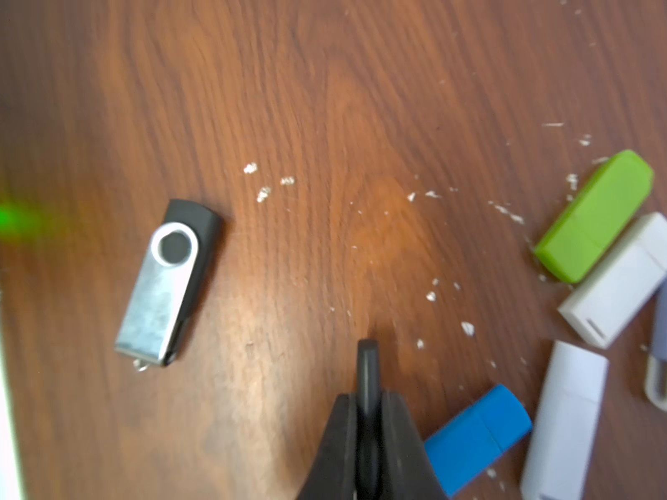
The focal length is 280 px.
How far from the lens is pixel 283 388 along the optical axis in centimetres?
10.6

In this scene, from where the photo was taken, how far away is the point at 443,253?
11.0 centimetres

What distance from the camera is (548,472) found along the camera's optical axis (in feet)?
0.304

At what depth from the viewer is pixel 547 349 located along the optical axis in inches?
4.12

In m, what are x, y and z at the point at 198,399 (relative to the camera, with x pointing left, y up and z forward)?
(0.049, -0.051, 0.107)

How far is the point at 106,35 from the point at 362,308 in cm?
15.1

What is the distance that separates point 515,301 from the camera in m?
0.107

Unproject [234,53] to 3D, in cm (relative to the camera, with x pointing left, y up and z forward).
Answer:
(4.1, 7.8, 12.4)

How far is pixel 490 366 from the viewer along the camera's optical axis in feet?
0.343

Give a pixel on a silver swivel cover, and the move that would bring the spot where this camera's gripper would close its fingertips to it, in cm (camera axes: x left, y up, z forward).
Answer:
(168, 281), offset (6.6, 4.1, 0.9)

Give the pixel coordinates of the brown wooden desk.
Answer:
[333, 129]

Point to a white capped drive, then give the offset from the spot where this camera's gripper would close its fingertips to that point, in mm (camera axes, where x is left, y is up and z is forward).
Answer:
(624, 281), offset (-105, 40, 6)

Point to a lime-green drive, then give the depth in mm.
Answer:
[593, 216], 103 mm

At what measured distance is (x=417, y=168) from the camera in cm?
11.5

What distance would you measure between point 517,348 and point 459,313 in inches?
1.03

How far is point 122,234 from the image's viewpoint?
0.381ft

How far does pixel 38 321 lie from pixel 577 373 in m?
0.199

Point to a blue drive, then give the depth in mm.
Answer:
(476,436), 94 mm

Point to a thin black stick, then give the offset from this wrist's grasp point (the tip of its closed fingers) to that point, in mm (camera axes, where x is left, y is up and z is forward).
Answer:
(366, 358), offset (-2, 20, -8)

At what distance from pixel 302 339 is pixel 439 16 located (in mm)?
143

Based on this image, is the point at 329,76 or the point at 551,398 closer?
the point at 551,398
